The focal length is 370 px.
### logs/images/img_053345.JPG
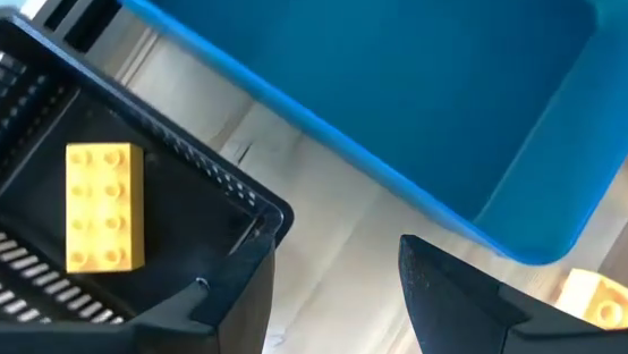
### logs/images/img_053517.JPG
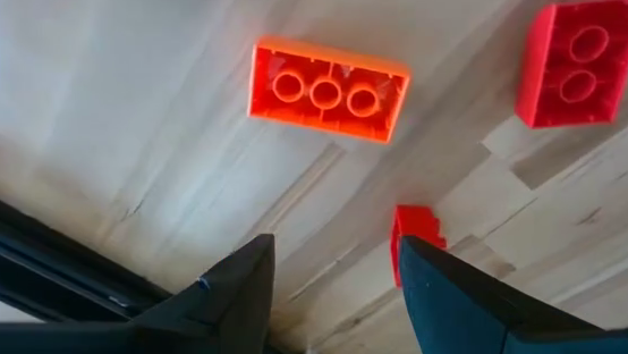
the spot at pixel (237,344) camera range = 7.0 centimeters.
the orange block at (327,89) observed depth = 16.3 centimeters.
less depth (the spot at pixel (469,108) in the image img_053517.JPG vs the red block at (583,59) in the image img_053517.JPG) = The red block at (583,59) in the image img_053517.JPG.
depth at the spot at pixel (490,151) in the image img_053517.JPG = 18.9 centimeters.
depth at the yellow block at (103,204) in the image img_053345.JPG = 18.2 centimeters.
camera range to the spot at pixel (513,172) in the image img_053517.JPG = 19.4 centimeters.
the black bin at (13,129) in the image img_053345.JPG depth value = 18.6 centimeters.
